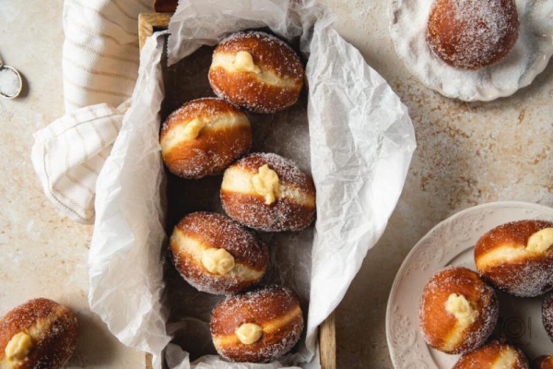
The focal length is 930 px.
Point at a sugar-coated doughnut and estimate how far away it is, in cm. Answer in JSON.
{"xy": [217, 254], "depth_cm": 75.5}
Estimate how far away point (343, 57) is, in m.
0.80
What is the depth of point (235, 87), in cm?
77.3
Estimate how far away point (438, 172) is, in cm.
85.6
